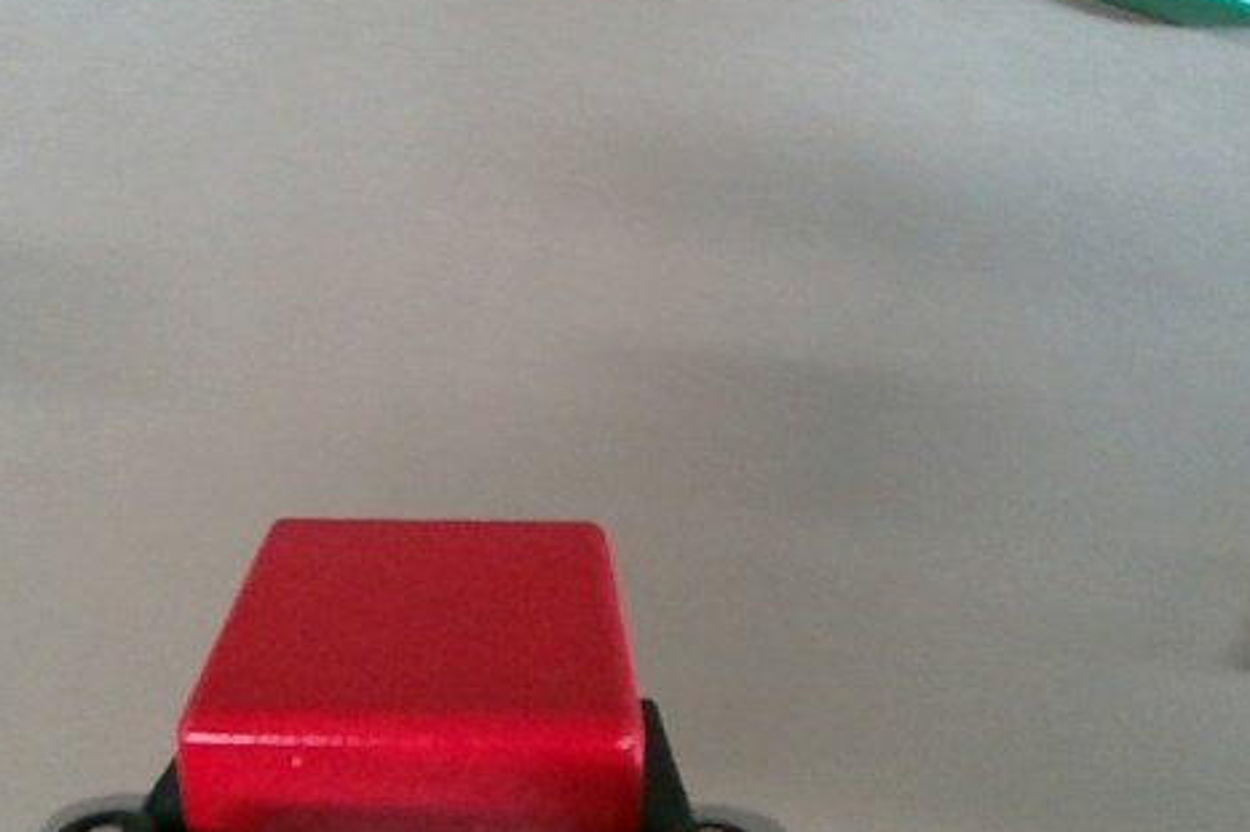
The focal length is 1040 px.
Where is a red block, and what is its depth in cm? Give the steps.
Location: (416, 734)
Edges: (180, 775), (641, 775)
Apparent size = 641 - 180 = 461 px
Actual size: about 5.0 cm
Distance = focal length * actual size / apparent size = 1040 * 5.0 / 461 = 11.3 cm
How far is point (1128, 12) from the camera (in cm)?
35.4
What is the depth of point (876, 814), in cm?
47.2
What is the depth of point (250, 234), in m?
0.374
